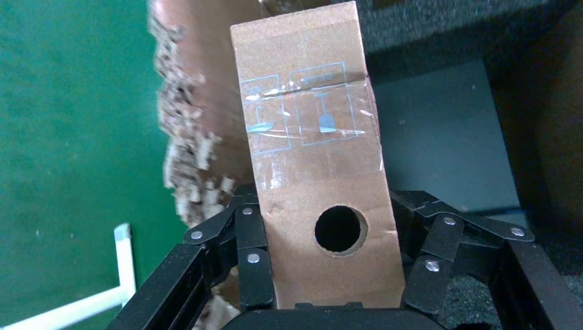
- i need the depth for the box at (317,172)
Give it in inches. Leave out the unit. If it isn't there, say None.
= 4.8
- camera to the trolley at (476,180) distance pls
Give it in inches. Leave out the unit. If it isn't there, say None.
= None
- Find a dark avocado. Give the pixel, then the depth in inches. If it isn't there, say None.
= None
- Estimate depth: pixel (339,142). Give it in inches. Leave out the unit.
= 4.8
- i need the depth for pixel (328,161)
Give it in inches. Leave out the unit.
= 4.8
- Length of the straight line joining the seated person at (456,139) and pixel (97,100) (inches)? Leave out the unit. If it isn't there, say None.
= None
